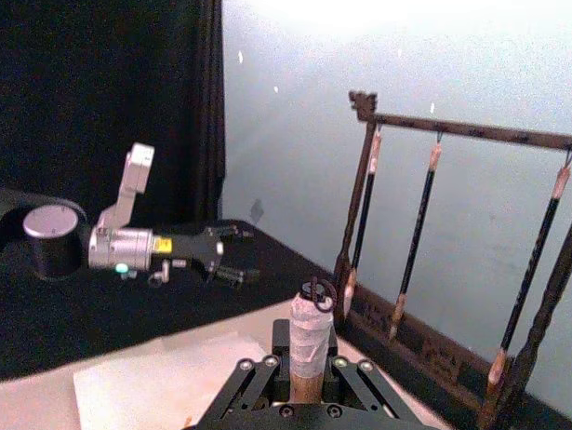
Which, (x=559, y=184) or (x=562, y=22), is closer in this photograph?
(x=559, y=184)

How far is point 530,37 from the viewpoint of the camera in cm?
46.0

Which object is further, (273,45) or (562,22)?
(273,45)

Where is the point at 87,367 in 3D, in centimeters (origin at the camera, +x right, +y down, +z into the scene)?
(-25.4, 19.6, 46.7)

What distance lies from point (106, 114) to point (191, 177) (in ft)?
0.986

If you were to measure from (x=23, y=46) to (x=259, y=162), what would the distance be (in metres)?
0.612

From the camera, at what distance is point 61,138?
0.936m

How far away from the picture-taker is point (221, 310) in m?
0.622

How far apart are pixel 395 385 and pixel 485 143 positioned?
1.178ft

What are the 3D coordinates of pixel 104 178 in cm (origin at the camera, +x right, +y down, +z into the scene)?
(-50.9, -10.3, 102.3)

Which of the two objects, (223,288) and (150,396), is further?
(223,288)

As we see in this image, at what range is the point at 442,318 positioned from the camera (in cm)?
60.2

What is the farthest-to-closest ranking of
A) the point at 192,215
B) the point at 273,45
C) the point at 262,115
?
1. the point at 192,215
2. the point at 262,115
3. the point at 273,45

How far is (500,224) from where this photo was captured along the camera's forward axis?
514 mm

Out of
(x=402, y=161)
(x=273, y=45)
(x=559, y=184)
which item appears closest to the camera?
(x=559, y=184)

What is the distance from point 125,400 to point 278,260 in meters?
0.475

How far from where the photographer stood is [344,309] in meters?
0.530

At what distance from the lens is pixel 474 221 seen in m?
0.543

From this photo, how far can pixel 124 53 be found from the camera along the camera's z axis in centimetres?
96.4

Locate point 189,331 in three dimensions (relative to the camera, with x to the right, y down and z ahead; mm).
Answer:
(-147, 178, 556)

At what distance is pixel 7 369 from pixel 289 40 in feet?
2.610

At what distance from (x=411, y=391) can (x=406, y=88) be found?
18.30 inches

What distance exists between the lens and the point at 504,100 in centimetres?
49.2
